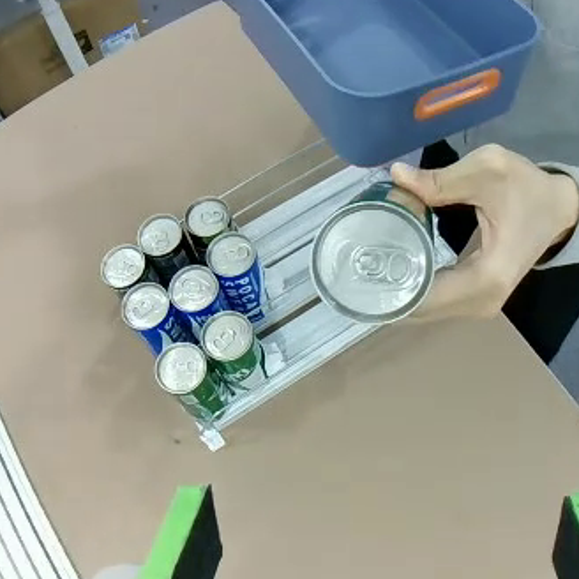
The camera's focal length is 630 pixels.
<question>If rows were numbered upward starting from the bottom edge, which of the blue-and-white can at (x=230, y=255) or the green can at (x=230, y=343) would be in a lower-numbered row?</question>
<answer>the green can</answer>
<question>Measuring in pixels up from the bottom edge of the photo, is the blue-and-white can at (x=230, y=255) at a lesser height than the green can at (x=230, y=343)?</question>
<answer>no</answer>
